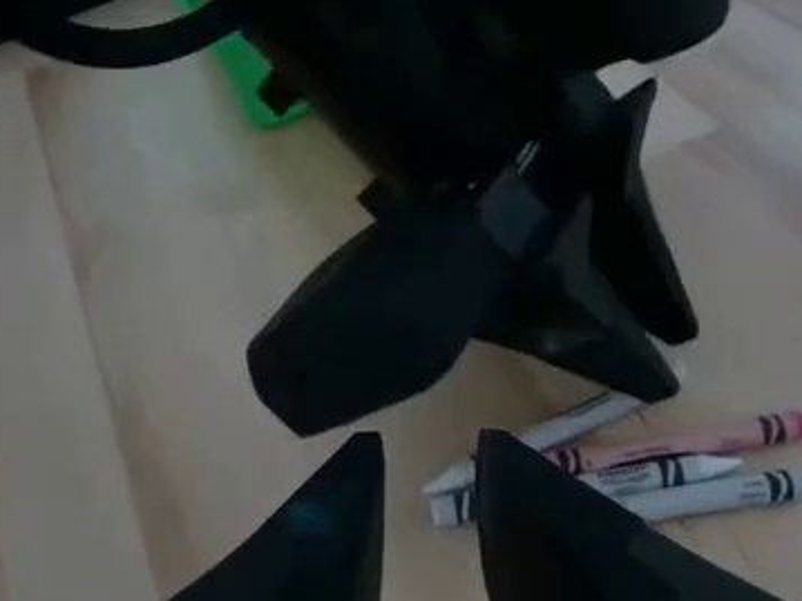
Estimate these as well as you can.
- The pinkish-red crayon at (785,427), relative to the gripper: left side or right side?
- Right.
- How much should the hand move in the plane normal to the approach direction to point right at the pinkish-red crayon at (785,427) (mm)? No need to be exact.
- 116 mm right and 48 mm down.
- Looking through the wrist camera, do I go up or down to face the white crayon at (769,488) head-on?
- Down.
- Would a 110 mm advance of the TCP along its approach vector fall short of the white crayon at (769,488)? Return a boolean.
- False
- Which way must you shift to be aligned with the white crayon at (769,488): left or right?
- Right.
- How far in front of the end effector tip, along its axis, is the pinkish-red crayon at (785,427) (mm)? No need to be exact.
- 98 mm.
